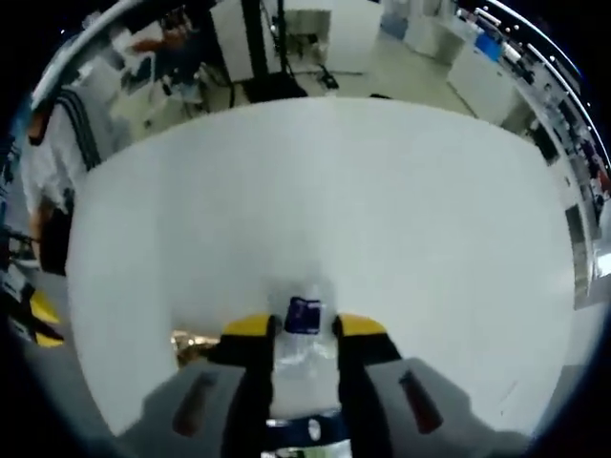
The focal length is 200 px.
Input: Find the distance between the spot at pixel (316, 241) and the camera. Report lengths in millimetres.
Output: That's 146 millimetres.
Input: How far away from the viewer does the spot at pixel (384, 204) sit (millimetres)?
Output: 157 millimetres or so.
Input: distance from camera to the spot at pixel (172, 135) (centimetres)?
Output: I'd say 17.6 centimetres.
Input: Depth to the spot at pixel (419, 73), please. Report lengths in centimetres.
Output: 153.2 centimetres from the camera.
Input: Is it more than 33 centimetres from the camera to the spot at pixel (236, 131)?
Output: Nope.
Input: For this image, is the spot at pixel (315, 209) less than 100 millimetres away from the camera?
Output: Nope.
